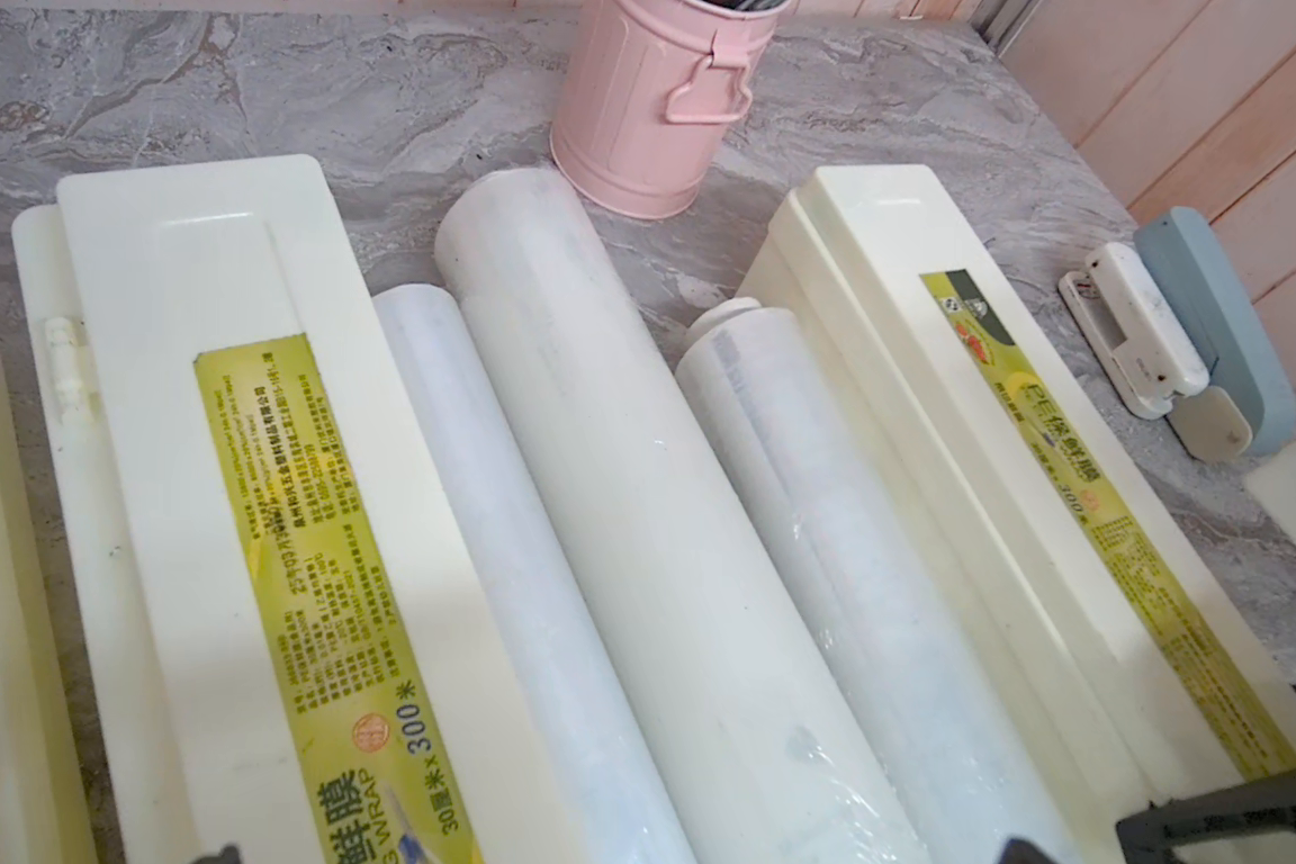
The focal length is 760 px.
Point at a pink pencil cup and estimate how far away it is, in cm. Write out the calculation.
Position in the image: (658, 84)
Edge pixels: (572, 58), (738, 119)
Apparent size = √((738 - 572)² + (119 - 58)²) = 177 px
Real size ≈ 8.6 cm
Distance from the camera = focal length × real size / apparent size = 760 × 8.6 / 177 = 36.9 cm
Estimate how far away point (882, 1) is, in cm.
64.6
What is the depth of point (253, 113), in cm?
37.0
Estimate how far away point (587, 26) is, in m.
0.36
